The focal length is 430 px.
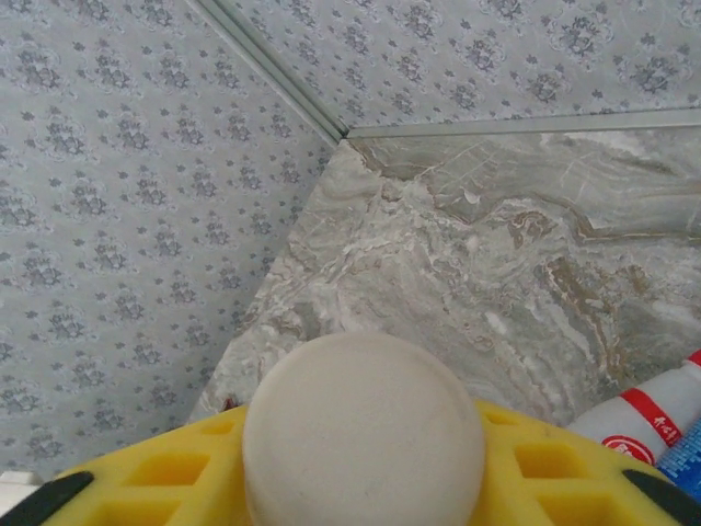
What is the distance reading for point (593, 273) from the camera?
421 mm

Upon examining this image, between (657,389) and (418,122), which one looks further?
(418,122)

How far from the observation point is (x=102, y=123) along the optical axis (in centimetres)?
60.3

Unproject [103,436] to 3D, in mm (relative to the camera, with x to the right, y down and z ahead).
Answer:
(-400, 279, 682)

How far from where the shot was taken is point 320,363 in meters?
0.074

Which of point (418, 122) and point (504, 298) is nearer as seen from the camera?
point (504, 298)

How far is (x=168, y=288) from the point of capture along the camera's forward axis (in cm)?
70.8

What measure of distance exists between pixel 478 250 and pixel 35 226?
58.4 cm

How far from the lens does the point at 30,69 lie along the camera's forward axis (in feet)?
1.772

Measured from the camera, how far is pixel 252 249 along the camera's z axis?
800 mm

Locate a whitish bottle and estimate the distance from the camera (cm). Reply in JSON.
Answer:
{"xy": [364, 433], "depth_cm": 6.5}

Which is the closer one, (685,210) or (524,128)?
(685,210)

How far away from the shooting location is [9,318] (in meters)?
0.572

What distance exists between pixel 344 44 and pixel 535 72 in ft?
0.904

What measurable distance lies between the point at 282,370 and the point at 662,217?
1.501 ft

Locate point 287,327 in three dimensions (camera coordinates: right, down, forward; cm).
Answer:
(-10.0, 9.9, 66.5)

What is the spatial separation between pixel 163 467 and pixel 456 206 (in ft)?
1.768

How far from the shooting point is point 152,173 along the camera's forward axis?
0.661 metres
